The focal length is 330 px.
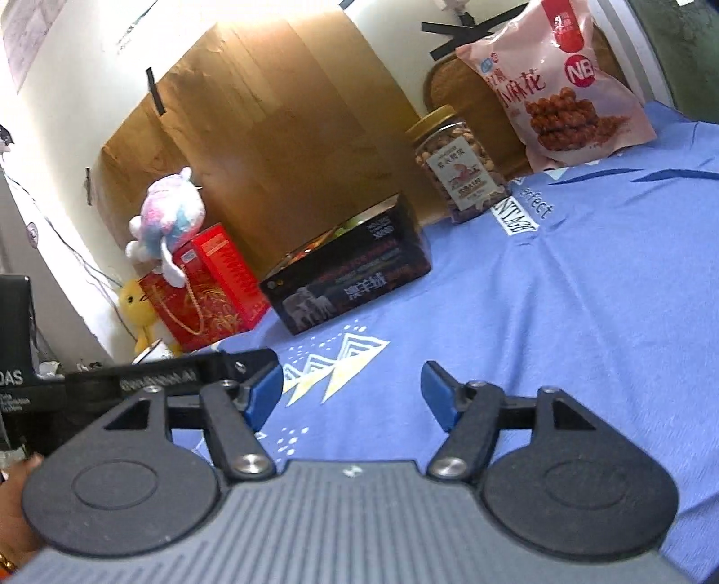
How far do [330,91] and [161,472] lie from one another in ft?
1.835

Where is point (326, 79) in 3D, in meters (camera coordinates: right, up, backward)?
(-0.037, 0.339, -0.470)

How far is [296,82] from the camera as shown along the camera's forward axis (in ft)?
1.576

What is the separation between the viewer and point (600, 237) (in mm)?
213

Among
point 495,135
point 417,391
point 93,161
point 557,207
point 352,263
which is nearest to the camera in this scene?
point 417,391

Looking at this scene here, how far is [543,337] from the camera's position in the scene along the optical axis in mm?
183

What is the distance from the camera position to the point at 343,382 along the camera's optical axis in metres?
0.277

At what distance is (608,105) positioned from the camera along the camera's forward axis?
0.268m

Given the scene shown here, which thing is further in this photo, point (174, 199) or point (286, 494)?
point (174, 199)

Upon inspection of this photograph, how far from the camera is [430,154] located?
42.6cm

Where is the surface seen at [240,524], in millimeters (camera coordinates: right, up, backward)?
(-16, -35, -38)

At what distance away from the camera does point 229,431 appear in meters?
0.065

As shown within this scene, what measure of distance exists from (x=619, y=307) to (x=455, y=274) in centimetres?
17.8

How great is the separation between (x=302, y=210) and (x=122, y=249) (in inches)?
20.89

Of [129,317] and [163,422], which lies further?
[129,317]

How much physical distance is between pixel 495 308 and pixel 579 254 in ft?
0.273

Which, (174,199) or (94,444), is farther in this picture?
(174,199)

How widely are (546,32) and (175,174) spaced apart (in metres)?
0.701

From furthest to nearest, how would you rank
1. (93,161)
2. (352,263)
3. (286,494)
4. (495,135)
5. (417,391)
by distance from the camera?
(93,161) > (495,135) > (352,263) > (417,391) > (286,494)

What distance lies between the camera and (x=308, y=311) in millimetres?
418

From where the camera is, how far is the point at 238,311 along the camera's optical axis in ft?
1.893

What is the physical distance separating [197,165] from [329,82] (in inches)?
12.21

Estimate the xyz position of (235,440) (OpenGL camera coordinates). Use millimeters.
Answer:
(-24, -31, -62)
